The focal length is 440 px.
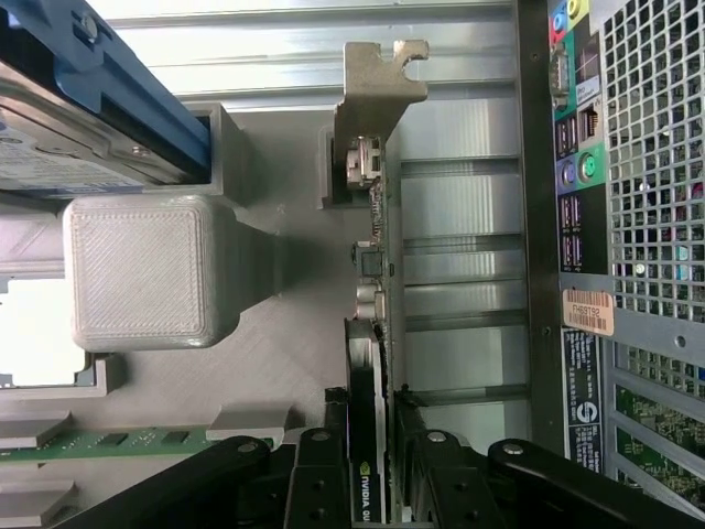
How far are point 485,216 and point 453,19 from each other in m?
0.103

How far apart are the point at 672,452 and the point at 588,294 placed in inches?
2.60

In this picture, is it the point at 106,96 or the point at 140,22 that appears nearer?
the point at 106,96

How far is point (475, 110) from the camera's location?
8.77 inches

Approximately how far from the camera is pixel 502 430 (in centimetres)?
22.6

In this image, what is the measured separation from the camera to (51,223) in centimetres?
20.8

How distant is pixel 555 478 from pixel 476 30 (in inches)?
8.46

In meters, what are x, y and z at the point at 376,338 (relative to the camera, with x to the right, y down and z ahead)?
(0.008, 0.023, 0.146)

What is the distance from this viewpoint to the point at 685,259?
13.3cm

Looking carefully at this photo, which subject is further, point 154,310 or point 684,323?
point 684,323

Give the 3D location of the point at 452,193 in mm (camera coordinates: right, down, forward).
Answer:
(52, -39, 224)

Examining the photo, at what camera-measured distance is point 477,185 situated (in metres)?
0.224

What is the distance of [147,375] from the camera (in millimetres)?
216

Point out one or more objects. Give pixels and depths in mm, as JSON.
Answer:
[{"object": "grey holder", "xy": [251, 419], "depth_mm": 208}, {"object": "gpu", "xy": [367, 354], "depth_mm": 145}]

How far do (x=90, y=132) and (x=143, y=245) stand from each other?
55 mm

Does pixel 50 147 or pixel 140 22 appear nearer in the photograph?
pixel 50 147

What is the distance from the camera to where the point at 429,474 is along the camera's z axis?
8.6cm

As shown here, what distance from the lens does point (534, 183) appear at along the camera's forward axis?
0.681 ft
